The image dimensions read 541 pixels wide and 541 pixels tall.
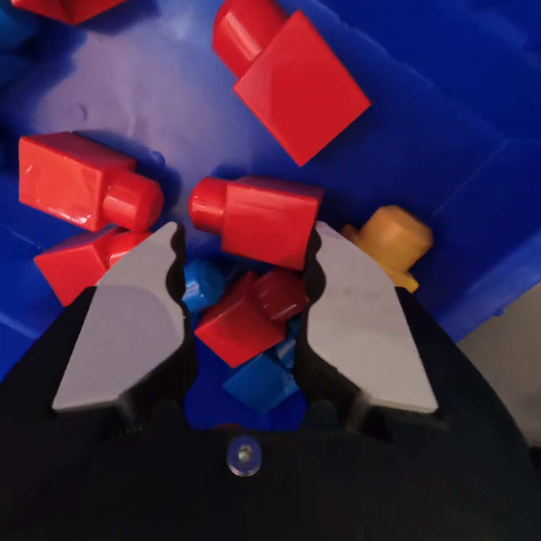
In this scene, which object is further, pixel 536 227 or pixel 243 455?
pixel 536 227

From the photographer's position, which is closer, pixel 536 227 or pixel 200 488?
pixel 200 488

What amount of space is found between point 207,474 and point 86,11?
0.558ft

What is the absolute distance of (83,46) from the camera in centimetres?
12.0

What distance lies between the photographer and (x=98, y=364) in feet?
0.216

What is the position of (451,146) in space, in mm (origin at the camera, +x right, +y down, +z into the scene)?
(78, -55, 133)

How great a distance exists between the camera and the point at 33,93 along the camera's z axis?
0.430ft

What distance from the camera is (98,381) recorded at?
0.206 feet

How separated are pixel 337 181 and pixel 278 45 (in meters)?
0.067

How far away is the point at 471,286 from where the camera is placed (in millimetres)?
115

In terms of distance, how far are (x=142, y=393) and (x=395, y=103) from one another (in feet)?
0.464

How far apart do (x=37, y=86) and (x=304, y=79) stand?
13.3cm

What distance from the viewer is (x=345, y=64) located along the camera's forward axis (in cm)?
12.0

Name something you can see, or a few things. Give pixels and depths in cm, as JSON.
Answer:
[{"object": "red mega block", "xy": [260, 221], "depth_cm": 12.1}, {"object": "blue bin", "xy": [466, 11], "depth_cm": 7.5}]

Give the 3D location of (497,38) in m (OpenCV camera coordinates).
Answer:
(0.058, -0.061, 0.078)

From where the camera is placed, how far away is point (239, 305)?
147 mm

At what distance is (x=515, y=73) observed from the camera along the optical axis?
0.087m
